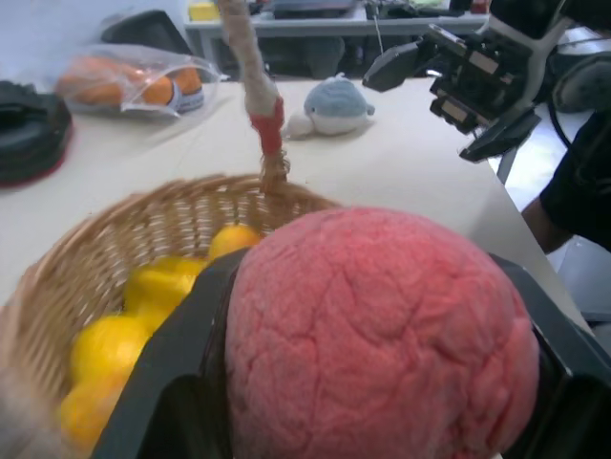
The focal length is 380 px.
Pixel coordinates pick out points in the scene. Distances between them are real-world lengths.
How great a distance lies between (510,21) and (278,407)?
0.281 metres

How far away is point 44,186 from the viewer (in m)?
0.473

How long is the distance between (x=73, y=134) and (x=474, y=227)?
1.929 feet

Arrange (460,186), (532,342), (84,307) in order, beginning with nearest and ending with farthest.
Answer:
(532,342) → (84,307) → (460,186)

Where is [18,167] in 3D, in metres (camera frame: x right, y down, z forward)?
(-0.376, -0.083, 0.487)

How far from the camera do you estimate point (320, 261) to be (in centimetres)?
6.1

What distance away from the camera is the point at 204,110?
0.637 metres

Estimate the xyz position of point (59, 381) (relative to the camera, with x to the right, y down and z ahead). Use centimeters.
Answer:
(-12.8, 7.8, 19.3)

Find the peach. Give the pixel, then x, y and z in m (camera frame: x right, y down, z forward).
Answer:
[381, 335], at (0.011, 0.015, 0.055)

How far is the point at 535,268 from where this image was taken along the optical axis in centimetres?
33.4

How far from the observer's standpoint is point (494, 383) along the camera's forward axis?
5.6 centimetres

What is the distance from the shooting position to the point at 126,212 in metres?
0.250

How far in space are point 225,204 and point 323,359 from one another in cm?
23.1

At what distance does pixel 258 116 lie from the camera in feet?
0.700

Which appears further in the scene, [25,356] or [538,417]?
[25,356]

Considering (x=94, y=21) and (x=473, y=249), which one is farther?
(x=94, y=21)

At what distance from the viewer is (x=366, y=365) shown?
54 millimetres

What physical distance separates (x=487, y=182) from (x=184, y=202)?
371mm
